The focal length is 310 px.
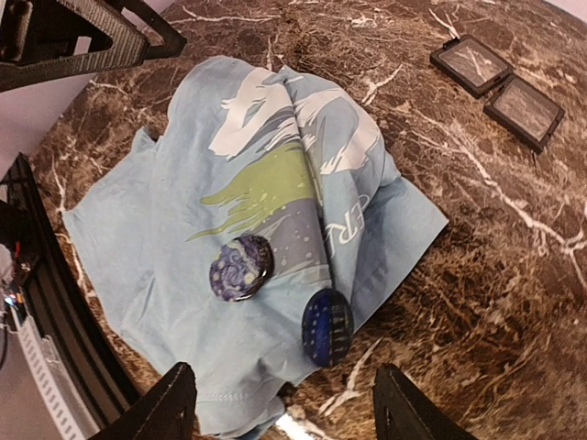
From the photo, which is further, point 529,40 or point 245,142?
point 529,40

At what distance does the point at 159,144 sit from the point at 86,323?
20.8 centimetres

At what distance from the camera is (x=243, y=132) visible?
0.24 metres

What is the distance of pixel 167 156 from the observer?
256 mm

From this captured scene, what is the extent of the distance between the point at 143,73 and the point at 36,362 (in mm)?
434

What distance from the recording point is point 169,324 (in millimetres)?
200

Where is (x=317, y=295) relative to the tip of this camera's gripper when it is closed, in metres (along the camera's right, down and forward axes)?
(0.017, -0.013, 0.066)

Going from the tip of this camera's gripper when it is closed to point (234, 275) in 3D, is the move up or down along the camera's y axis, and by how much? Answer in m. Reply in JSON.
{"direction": "up", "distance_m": 0.019}

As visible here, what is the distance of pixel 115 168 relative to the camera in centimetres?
34.3

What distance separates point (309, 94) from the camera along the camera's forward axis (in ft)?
0.83

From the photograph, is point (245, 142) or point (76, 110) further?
point (76, 110)

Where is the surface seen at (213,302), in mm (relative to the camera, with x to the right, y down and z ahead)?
(-45, 51, 189)

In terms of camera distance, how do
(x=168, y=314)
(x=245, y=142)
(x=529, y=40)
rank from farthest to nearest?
(x=529, y=40) → (x=245, y=142) → (x=168, y=314)

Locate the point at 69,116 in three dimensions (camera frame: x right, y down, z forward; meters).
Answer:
(-0.380, -0.183, 0.442)

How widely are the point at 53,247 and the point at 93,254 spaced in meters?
0.10

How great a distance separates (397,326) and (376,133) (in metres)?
0.14

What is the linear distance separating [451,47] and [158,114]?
0.35 meters

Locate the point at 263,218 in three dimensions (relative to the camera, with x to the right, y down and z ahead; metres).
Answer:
(-0.014, -0.001, 0.198)

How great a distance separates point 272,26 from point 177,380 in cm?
41.9

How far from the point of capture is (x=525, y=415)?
0.15m

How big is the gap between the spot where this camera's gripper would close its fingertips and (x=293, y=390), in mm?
140

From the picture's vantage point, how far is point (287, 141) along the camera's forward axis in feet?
0.70

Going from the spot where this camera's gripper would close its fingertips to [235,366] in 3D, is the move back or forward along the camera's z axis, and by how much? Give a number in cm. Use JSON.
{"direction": "forward", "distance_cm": 5.5}

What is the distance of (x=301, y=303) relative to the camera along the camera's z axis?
0.539ft

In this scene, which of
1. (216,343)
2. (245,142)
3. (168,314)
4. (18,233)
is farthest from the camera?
(18,233)

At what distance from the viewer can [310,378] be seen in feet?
0.70

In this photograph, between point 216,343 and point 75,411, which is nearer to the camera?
point 216,343
